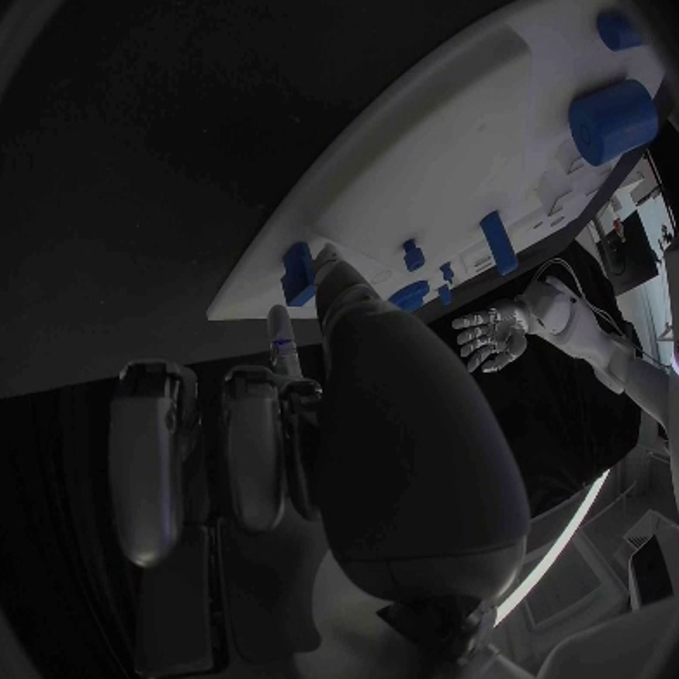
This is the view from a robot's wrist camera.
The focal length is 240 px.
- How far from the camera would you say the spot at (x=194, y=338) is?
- It's 7.7 inches away.
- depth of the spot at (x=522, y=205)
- About 6.9 inches.
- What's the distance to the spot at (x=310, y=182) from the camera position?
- 3.7 inches.
